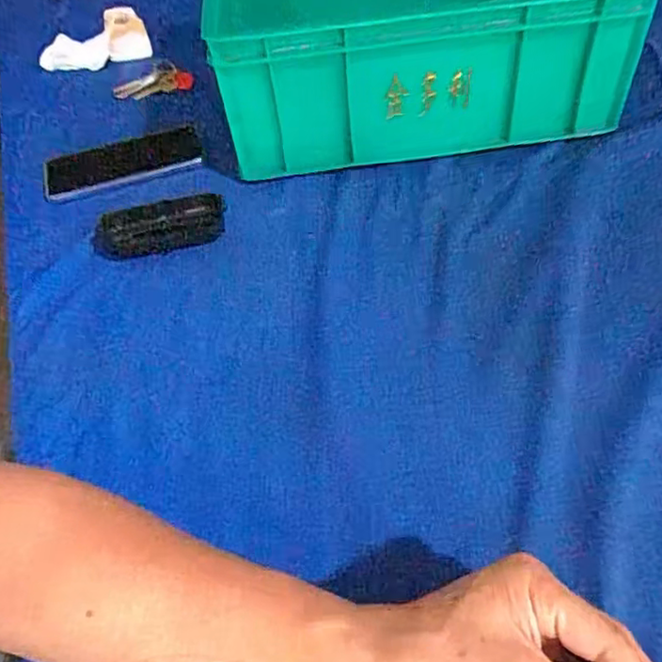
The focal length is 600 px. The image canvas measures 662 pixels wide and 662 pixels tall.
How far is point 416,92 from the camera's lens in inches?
22.23

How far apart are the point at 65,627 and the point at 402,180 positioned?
466 mm

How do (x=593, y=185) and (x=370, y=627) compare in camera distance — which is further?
(x=593, y=185)

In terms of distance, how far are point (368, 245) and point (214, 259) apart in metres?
0.147

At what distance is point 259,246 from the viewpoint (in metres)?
0.577

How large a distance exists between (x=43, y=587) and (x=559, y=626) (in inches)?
9.64

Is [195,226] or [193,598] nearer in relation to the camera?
[193,598]

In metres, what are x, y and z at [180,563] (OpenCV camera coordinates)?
(-0.075, 0.116, 0.304)

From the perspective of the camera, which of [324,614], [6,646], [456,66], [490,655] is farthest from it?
[456,66]

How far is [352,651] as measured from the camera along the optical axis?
0.266m

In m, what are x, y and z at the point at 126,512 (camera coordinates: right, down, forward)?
(-0.110, 0.098, 0.329)

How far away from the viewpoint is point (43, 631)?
1.003ft

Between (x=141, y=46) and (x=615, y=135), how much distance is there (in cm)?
66.6

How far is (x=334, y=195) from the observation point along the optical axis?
60.1 cm

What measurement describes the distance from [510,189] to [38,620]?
1.631 ft

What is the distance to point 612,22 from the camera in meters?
0.530

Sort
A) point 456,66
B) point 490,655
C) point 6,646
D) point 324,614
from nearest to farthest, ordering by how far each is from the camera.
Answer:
point 490,655 < point 324,614 < point 6,646 < point 456,66

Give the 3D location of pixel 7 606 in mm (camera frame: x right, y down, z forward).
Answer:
(-160, 136, 306)

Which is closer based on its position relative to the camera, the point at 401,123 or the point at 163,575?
the point at 163,575

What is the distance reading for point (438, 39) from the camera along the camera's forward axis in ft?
1.707

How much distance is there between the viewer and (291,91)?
580mm

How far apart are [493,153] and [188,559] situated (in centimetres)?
47.9

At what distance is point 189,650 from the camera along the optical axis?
11.49 inches
